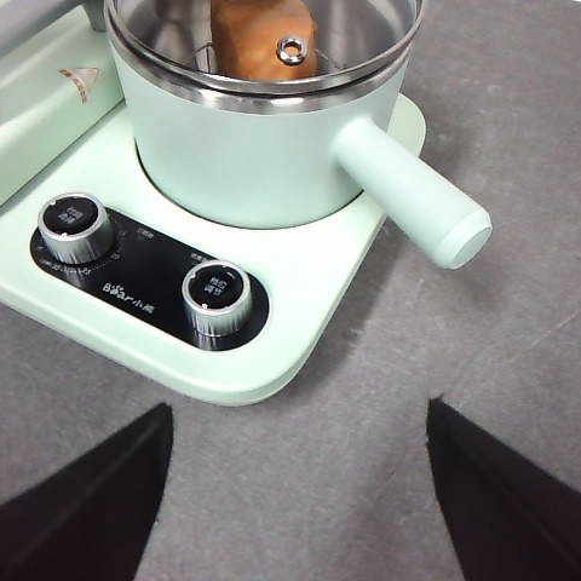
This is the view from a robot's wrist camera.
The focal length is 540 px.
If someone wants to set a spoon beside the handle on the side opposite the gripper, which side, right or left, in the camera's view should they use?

right

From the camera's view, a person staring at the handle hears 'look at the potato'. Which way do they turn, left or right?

left

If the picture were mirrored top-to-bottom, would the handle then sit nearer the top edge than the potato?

yes

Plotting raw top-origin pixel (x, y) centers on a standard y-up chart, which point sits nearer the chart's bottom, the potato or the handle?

the potato

